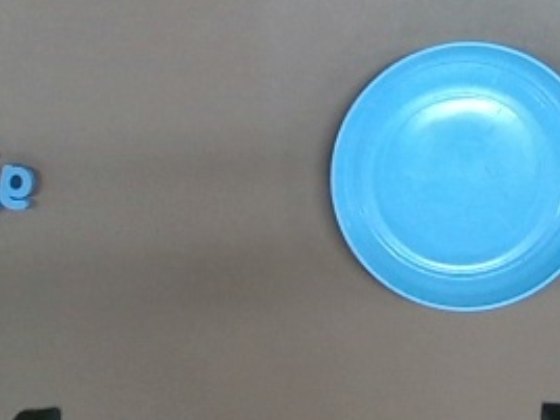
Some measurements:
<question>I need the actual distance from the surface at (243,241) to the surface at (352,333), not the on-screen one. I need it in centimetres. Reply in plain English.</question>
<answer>Around 10.9 centimetres, point to point.</answer>
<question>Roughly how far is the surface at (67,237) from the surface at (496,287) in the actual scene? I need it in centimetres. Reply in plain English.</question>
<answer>Around 32.6 centimetres.</answer>
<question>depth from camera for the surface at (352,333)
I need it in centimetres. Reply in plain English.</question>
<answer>63.3 centimetres, roughly.</answer>
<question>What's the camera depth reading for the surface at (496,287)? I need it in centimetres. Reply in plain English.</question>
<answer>Somewhere near 59.7 centimetres.</answer>
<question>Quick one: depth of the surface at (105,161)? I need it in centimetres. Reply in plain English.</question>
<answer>62.4 centimetres or so.</answer>
